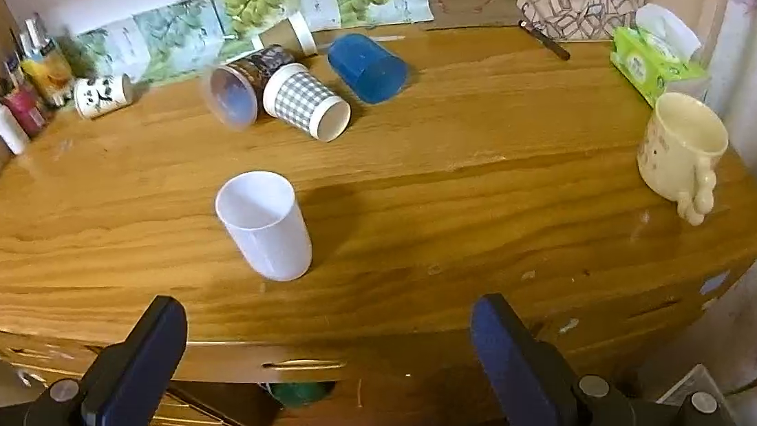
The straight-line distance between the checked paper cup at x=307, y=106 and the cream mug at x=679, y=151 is 39.0 cm.
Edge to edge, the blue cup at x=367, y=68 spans 6.5 cm.
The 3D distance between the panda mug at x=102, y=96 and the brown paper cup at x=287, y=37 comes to 31.1 cm.
